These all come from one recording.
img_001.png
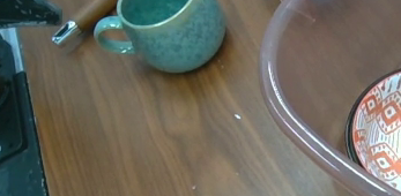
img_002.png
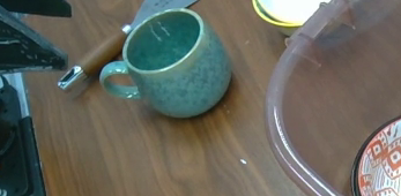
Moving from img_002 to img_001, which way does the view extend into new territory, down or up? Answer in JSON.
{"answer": "down"}
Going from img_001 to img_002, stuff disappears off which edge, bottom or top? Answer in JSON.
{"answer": "bottom"}
